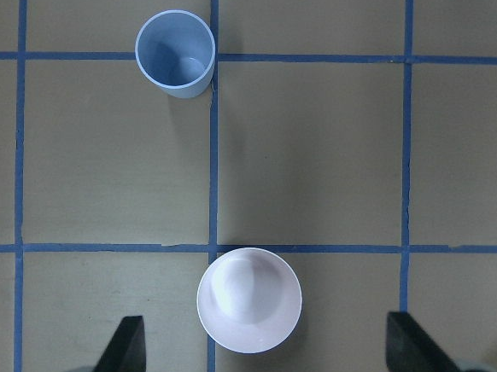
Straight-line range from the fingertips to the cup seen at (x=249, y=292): 13 in.
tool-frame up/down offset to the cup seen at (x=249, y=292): Down by 5 in.
